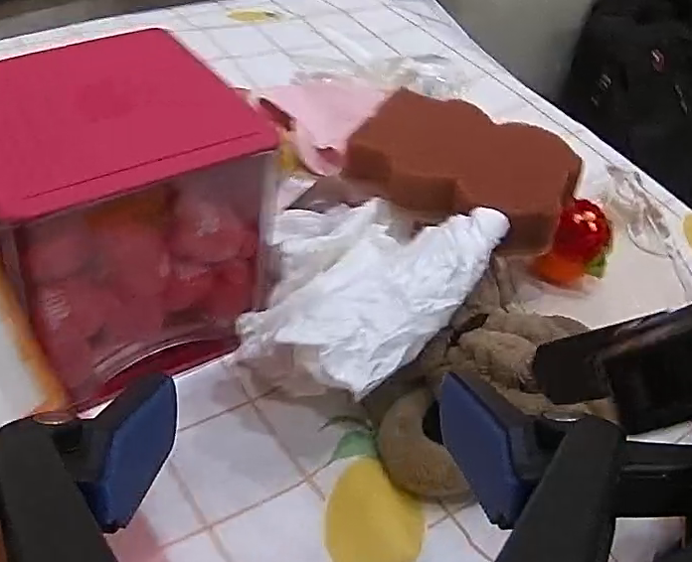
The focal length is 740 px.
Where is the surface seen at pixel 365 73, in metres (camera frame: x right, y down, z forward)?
(0.014, -0.138, 0.484)

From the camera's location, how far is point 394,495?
319 mm

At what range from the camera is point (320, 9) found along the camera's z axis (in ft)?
2.210

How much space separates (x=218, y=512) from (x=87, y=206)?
0.139 meters

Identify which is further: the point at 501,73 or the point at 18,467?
the point at 501,73

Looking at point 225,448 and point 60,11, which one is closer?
point 225,448

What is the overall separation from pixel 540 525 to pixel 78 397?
281 millimetres

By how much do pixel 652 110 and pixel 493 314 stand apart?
0.778 meters

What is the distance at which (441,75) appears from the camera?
480 mm

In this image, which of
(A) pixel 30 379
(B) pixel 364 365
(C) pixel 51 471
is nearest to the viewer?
(C) pixel 51 471

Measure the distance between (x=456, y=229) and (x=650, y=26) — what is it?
0.850 meters

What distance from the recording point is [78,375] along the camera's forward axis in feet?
1.017

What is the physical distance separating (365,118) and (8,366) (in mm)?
266

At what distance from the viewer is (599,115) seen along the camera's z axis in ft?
3.218

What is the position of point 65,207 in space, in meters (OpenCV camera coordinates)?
(-0.099, -0.025, 0.250)

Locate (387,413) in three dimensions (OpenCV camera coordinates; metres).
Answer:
(0.019, 0.061, 0.336)

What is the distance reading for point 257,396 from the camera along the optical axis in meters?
0.349

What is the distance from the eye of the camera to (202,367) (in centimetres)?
35.5

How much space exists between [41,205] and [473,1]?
79.7 cm

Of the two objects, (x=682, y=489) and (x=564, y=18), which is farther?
(x=564, y=18)

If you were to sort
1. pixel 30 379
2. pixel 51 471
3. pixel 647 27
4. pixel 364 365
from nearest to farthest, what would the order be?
pixel 51 471, pixel 30 379, pixel 364 365, pixel 647 27

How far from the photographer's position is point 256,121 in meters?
0.304

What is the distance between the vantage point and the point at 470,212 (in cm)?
36.9
